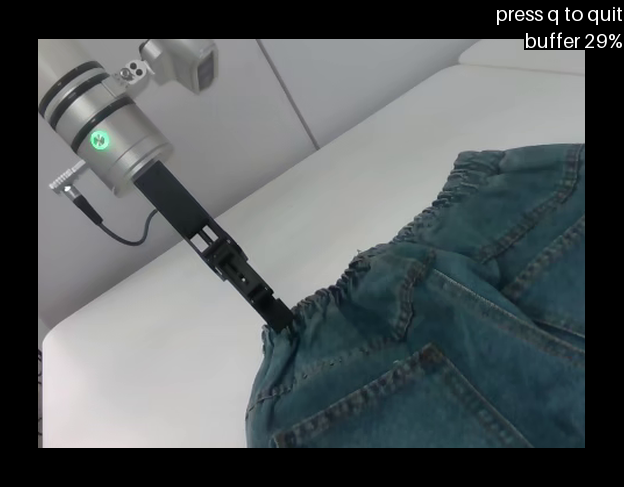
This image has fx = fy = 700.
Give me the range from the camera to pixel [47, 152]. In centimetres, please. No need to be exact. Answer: 76
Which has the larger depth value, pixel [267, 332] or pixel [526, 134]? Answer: pixel [526, 134]
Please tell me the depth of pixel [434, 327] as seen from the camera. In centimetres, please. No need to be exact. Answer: 43
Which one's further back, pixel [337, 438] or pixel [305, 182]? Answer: pixel [305, 182]
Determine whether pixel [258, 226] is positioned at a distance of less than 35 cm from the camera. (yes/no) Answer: no
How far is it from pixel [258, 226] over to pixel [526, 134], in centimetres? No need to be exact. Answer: 29
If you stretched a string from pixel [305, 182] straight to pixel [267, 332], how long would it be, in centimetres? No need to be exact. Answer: 30
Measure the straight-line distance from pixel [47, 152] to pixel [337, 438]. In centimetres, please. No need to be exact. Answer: 51
